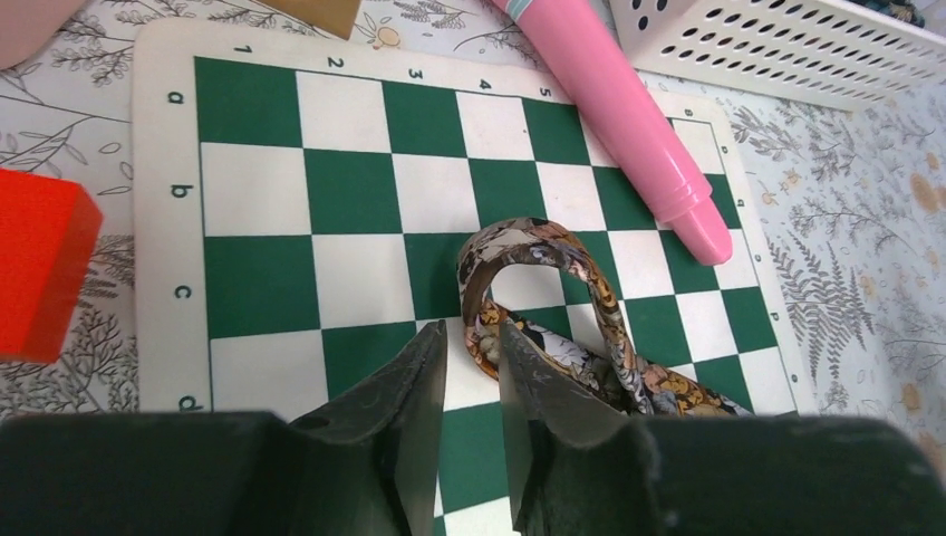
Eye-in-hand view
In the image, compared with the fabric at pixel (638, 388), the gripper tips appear higher.
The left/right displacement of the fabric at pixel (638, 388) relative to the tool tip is 71 millimetres right.
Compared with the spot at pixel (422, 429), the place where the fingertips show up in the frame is higher.
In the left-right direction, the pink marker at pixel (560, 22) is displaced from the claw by 44 millimetres right.
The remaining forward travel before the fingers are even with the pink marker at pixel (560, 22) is 167 millimetres.
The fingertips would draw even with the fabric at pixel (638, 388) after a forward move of 11 millimetres.
